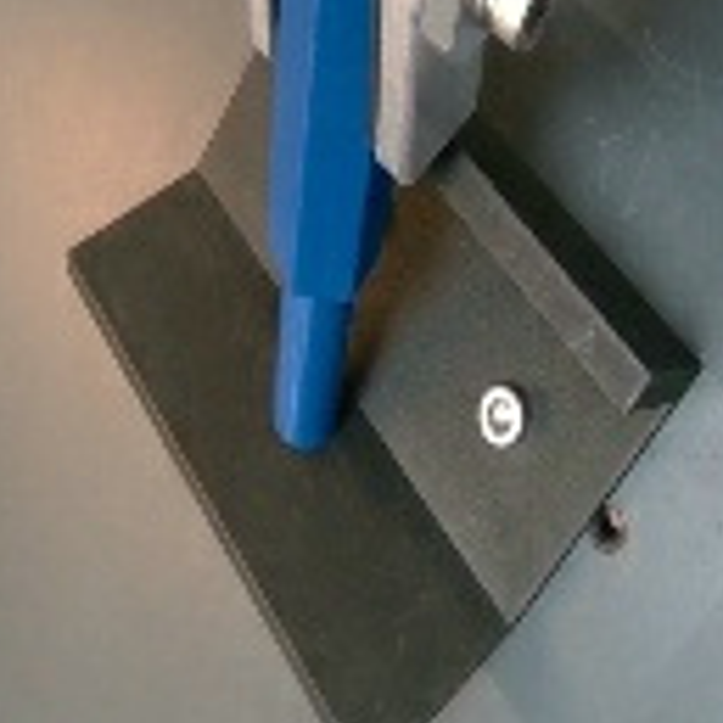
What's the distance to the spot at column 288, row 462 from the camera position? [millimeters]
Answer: 202 millimeters
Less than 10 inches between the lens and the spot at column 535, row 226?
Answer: yes
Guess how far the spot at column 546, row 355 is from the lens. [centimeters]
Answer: 18.9 centimeters
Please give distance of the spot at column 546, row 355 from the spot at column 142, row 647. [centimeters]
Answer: 13.8 centimeters
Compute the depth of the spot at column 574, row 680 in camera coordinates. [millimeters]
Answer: 195 millimeters
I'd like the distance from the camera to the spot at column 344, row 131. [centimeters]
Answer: 14.7 centimeters
